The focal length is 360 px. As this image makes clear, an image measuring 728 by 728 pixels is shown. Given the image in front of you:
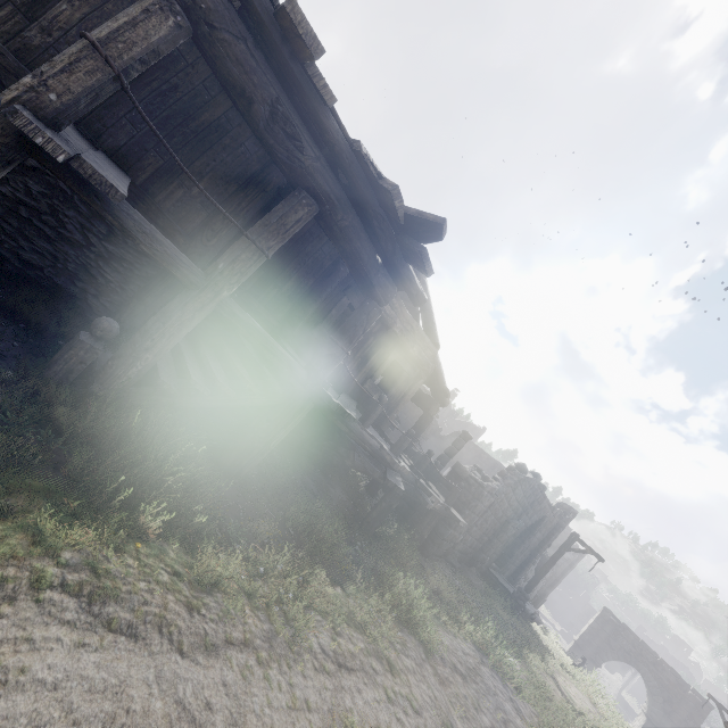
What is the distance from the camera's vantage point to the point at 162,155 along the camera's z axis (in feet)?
19.0

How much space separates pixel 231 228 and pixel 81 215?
219 cm

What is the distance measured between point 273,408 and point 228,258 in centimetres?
256

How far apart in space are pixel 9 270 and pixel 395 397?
8883mm

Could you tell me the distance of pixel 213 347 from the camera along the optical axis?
23.7 ft

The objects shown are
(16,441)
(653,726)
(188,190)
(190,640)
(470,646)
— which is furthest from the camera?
(653,726)

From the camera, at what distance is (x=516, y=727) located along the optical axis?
6.50 metres

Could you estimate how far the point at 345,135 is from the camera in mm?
4789

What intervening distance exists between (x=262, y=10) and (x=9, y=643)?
18.7ft

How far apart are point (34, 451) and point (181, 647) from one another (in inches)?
84.3

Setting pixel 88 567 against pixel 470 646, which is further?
pixel 470 646

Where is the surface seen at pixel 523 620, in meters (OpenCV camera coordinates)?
(7.79, 12.50, 17.73)

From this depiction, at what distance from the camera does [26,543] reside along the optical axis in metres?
2.60

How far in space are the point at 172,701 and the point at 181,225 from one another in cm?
634

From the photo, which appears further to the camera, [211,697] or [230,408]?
[230,408]

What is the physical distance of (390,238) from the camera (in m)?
5.98

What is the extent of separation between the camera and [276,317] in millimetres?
7969

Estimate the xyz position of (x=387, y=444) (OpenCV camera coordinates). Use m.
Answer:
(0.64, 2.21, 10.02)

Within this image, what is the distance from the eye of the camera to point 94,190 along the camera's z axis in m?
3.85

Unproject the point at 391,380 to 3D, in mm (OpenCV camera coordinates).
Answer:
(845, 500, 11039)

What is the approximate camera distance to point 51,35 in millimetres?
4738

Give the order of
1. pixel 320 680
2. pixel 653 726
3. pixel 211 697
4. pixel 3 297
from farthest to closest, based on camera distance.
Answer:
pixel 653 726, pixel 3 297, pixel 320 680, pixel 211 697

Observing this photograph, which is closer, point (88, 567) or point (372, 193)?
point (88, 567)
